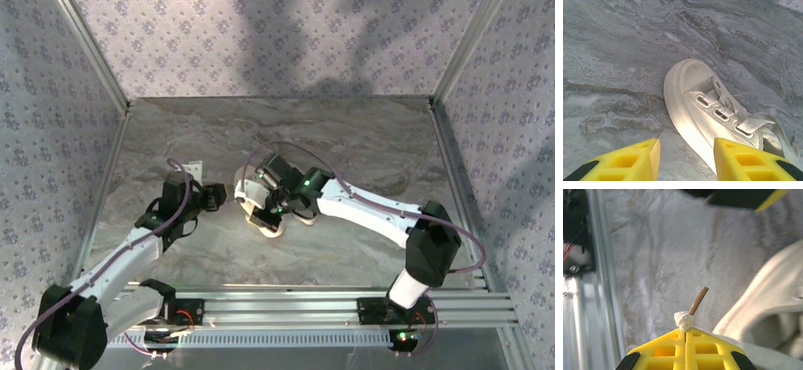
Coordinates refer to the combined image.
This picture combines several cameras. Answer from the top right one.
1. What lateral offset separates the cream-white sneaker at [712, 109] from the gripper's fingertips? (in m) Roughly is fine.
0.04 metres to the right.
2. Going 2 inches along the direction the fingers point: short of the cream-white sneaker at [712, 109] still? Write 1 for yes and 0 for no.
1
